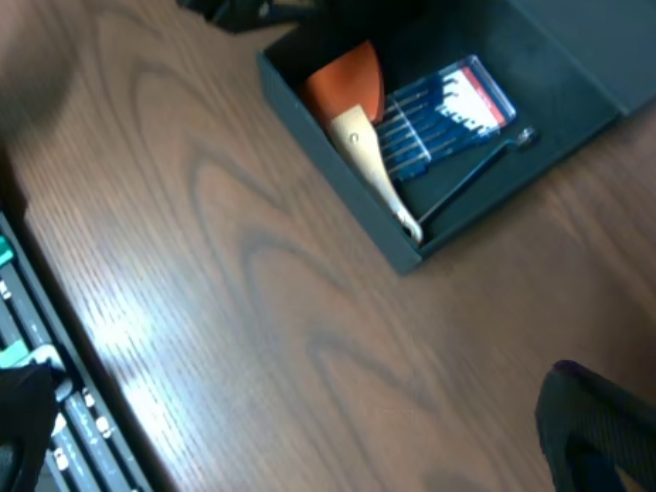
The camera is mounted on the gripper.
(1) Is the cream handle at pixel <352, 131> at a distance of less than 0.5 meters from the tips of the gripper fingers?
Solution: Yes.
